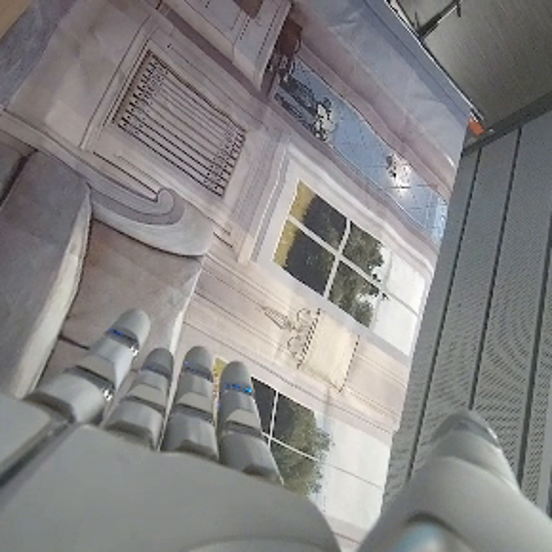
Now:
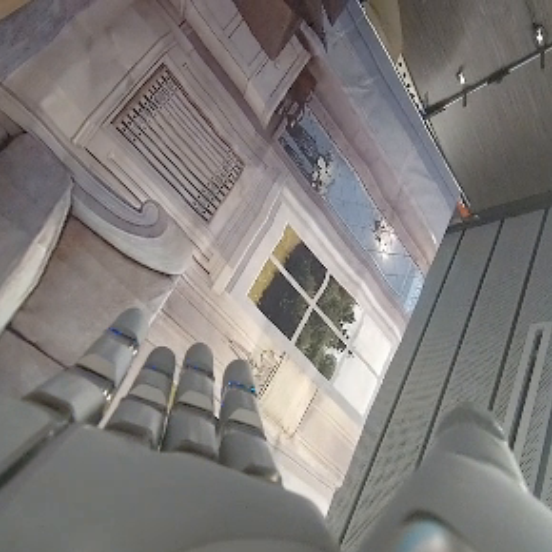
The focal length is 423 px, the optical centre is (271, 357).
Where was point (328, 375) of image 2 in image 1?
[366, 323]
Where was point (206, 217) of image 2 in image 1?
[219, 192]
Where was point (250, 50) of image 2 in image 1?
[229, 14]
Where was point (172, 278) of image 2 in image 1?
[198, 259]
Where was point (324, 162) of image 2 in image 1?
[324, 109]
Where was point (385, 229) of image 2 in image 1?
[398, 163]
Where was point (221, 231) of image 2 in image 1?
[236, 202]
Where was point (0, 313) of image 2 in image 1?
[50, 325]
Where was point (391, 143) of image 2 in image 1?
[388, 72]
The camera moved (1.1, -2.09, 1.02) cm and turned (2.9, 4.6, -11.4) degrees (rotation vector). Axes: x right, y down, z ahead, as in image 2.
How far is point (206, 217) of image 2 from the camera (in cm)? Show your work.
Match in image 1: (219, 192)
Lens distortion: small, but non-square pixels can throw off triangulation
Depth ≈ 67.5 cm
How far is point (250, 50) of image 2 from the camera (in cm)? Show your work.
Match in image 1: (229, 14)
Lens distortion: small, but non-square pixels can throw off triangulation
Depth ≈ 71.4 cm
